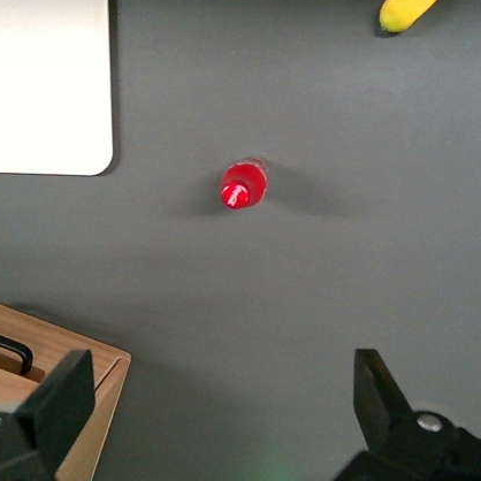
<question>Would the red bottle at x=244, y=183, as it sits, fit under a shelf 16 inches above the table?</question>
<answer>yes</answer>
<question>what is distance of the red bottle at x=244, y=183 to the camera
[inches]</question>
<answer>18</answer>
